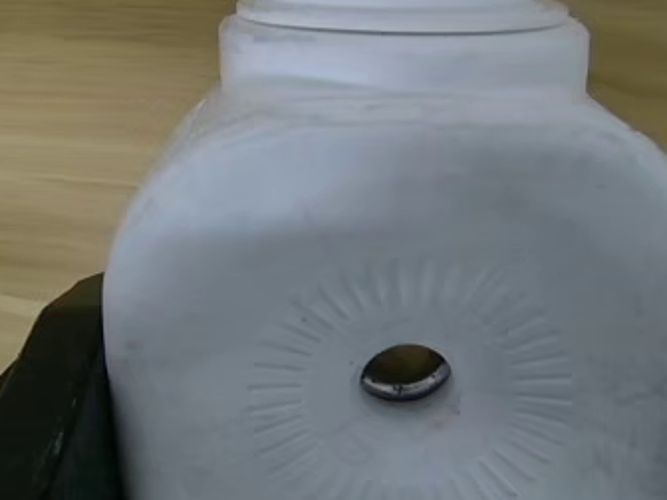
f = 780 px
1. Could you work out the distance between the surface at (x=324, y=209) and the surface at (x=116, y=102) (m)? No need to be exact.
As the crow flies, the surface at (x=324, y=209) to the surface at (x=116, y=102) is 0.09 m.
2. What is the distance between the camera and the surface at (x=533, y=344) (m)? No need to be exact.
Relative to the camera, the surface at (x=533, y=344) sits at a depth of 0.07 m.
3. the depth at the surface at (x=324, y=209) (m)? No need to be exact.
The surface at (x=324, y=209) appears at a camera distance of 0.07 m.
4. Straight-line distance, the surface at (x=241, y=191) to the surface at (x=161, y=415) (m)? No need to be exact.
The distance of the surface at (x=241, y=191) from the surface at (x=161, y=415) is about 0.02 m.
